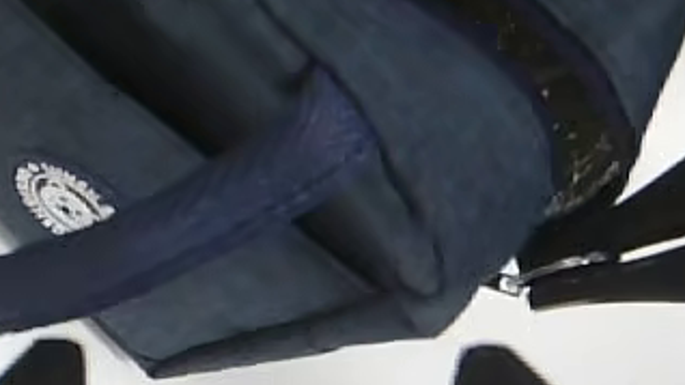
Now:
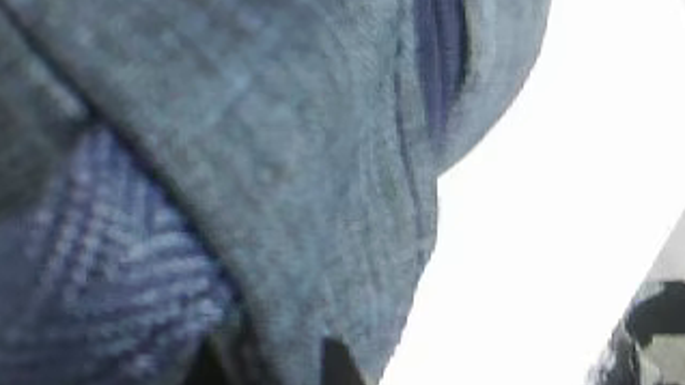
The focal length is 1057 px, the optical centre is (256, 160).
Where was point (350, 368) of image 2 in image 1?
on the gripper
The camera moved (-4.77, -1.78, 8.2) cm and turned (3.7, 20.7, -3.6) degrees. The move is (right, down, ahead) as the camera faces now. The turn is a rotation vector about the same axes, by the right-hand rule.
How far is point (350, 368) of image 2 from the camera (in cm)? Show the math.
In image 1: it moves with the camera, so can't triangulate
Estimated depth ≈ 11.2 cm
